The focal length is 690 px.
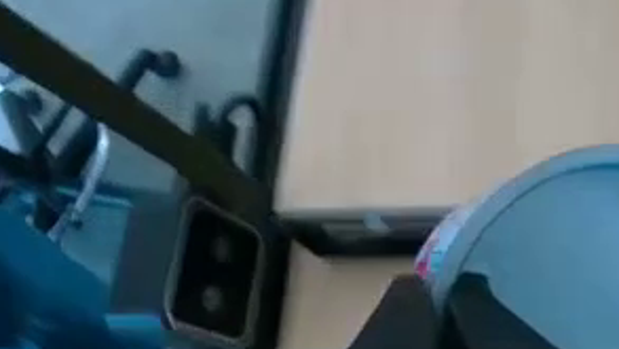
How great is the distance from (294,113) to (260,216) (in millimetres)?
42

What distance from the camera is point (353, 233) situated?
22.5cm

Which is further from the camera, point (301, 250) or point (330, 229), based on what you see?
point (301, 250)

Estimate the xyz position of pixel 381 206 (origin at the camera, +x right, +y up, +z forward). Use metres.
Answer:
(0.022, -0.010, 0.209)

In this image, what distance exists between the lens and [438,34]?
0.224 meters

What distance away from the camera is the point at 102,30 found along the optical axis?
1.488 m

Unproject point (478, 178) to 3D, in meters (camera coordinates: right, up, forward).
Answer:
(0.050, -0.001, 0.197)

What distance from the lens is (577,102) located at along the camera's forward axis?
0.191 m

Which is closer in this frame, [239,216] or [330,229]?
[330,229]

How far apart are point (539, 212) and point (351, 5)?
0.153 meters

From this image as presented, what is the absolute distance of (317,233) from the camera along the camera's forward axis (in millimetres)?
234

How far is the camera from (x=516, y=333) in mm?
78

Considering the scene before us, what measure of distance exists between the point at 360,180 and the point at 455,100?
0.039 metres

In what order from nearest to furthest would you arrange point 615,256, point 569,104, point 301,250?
point 615,256 → point 569,104 → point 301,250

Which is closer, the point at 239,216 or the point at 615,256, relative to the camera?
the point at 615,256

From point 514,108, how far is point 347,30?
71 millimetres

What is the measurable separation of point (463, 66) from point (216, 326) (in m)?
0.119

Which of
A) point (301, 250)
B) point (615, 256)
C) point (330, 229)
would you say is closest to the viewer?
point (615, 256)

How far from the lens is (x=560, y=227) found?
0.366ft

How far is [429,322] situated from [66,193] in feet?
4.565

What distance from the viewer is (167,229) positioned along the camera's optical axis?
0.748 feet

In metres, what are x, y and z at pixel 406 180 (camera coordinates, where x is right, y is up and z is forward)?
(0.030, -0.002, 0.208)

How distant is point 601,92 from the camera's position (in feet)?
0.619
